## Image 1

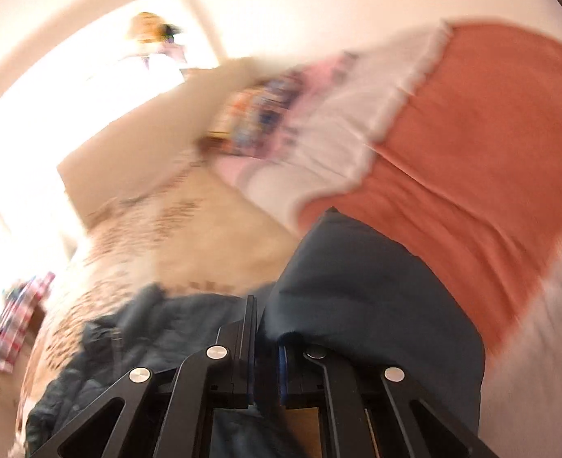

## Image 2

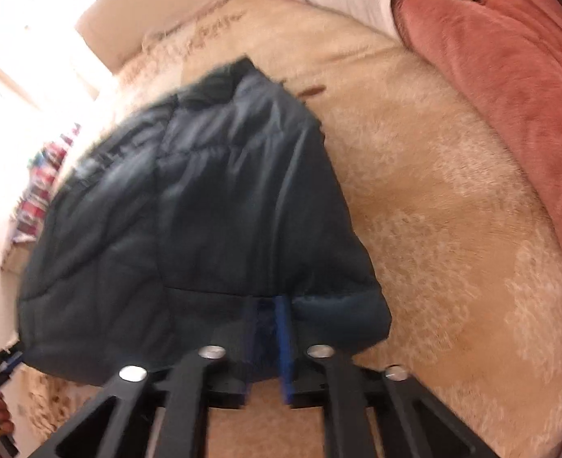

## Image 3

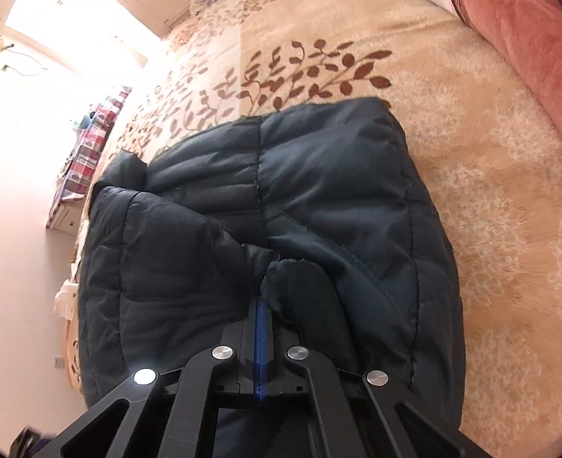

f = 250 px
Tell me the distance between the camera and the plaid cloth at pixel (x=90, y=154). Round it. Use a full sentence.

From the lens, the plaid cloth at pixel (x=90, y=154) is about 1.29 m away.

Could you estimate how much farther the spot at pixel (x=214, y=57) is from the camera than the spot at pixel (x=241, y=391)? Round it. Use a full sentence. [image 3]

How much farther the spot at pixel (x=214, y=57) is than the spot at pixel (x=241, y=391) from the camera: 0.41 m.

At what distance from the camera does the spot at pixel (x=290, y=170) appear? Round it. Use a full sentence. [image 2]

The distance between the lens and the spot at pixel (x=290, y=170) is 0.13 m.

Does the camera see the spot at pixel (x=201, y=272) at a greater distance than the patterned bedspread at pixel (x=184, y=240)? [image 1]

No.

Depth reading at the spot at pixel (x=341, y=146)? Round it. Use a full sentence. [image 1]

The picture puts the spot at pixel (x=341, y=146) at a depth of 0.50 m.

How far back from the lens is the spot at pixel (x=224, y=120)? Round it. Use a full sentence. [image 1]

The estimated depth of the spot at pixel (x=224, y=120) from the camera is 1.28 m.

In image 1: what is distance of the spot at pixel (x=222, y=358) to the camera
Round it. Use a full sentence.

The spot at pixel (x=222, y=358) sits 0.07 m from the camera.

